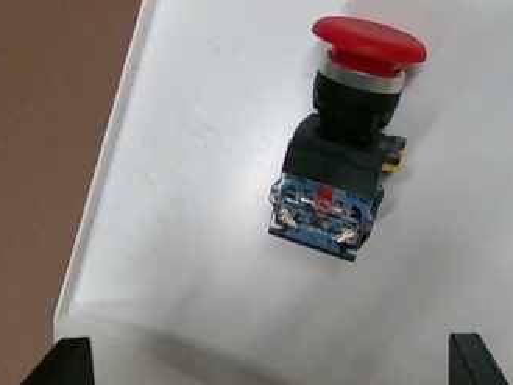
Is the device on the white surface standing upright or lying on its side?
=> The device is lying on its side.
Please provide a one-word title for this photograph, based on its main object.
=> Button
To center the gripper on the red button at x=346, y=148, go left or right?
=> right
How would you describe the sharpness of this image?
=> Slightly soft and grainy
